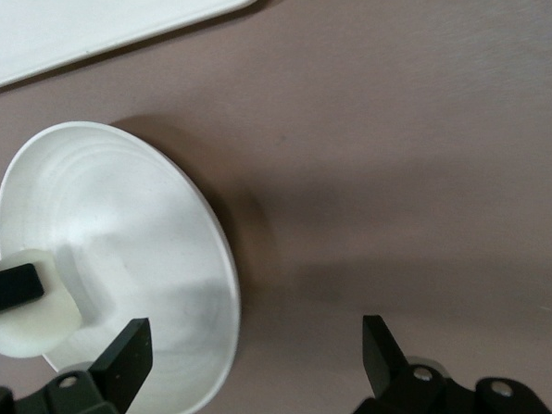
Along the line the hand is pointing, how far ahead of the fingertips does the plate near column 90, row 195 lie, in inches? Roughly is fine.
3 in

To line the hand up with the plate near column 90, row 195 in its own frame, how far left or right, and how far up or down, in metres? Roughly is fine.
0.12 m left and 0.05 m up

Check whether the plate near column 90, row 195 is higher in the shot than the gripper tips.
yes

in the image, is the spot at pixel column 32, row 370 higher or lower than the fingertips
lower

